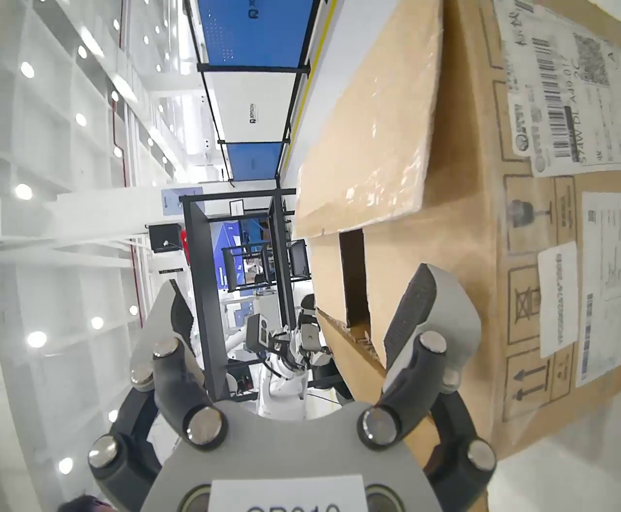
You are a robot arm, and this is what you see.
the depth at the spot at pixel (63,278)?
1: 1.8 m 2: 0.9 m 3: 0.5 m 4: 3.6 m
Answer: 4
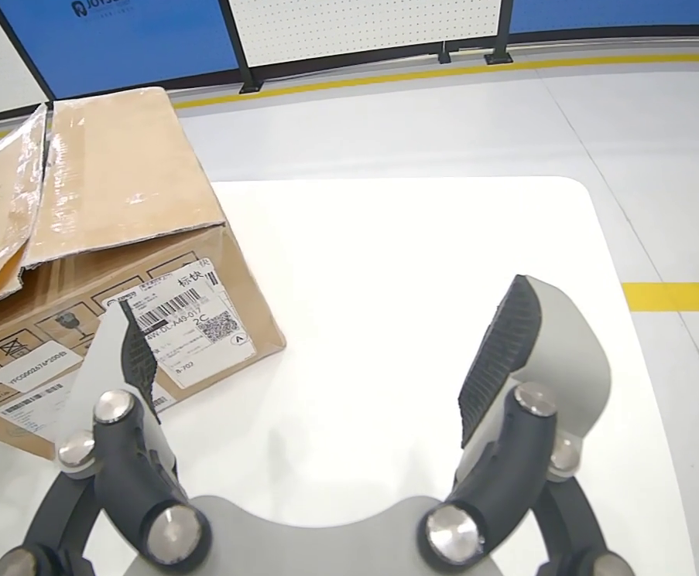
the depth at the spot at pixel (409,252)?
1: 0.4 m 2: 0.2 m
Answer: 1
